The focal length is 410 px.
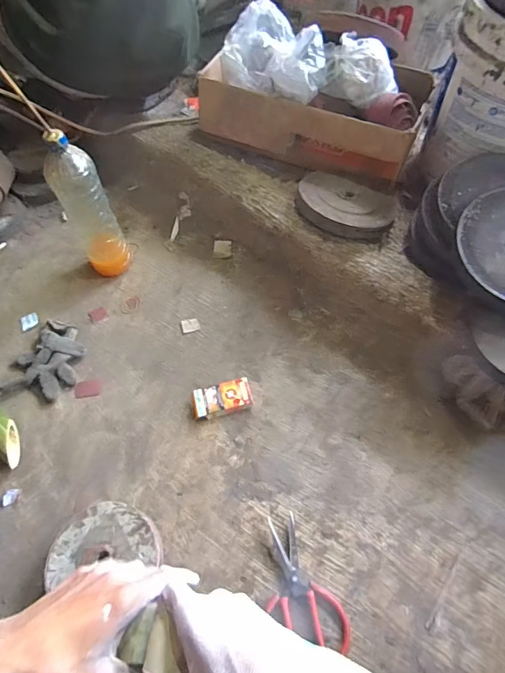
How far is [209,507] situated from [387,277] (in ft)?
1.711

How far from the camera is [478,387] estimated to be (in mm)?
707

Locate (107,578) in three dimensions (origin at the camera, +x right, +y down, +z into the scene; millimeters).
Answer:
(-121, 202, 342)

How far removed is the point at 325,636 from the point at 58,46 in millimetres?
1166

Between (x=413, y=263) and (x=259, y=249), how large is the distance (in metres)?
0.321

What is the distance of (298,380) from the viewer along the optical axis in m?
0.780

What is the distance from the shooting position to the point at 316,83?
825 millimetres

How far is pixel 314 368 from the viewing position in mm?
794

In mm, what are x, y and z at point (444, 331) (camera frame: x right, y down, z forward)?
(344, -8, 735)

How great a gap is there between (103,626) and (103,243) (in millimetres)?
681

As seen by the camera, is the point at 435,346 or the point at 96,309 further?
the point at 96,309

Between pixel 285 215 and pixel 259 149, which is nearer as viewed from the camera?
pixel 285 215

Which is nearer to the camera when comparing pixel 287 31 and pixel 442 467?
pixel 442 467

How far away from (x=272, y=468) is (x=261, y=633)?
41.7 cm

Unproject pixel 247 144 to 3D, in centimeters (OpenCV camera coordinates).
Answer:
(-1.3, -46.5, 98.9)

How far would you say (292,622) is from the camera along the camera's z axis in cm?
58.3

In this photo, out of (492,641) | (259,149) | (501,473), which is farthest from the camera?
(259,149)

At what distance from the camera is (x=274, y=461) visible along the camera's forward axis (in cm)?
70.4

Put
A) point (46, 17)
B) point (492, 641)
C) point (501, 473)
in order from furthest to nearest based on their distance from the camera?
1. point (46, 17)
2. point (501, 473)
3. point (492, 641)

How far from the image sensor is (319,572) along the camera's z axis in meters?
0.617

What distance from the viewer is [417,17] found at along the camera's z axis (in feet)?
3.221

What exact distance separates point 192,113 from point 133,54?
246mm

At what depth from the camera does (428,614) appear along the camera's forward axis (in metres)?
0.598
